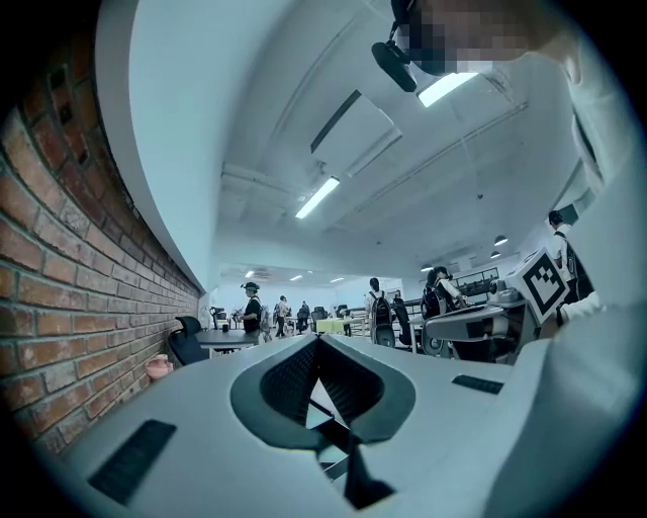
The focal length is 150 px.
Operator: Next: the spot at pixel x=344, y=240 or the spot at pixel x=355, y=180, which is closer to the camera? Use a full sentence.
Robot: Between the spot at pixel x=344, y=240 and the spot at pixel x=355, y=180, the one closer to the camera is the spot at pixel x=355, y=180.
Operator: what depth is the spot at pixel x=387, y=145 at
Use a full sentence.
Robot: The spot at pixel x=387, y=145 appears at a camera distance of 1.55 metres.
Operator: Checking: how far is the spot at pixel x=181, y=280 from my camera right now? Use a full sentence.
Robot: The spot at pixel x=181, y=280 lies at roughly 1.18 metres from the camera.
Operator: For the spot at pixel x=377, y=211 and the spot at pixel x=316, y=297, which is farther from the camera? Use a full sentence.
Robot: Comparing how far the spot at pixel x=377, y=211 and the spot at pixel x=316, y=297 are from the camera, the farther is the spot at pixel x=316, y=297.
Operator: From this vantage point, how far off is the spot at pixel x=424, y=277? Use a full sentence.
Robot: In camera coordinates, the spot at pixel x=424, y=277 has a depth of 5.69 metres.
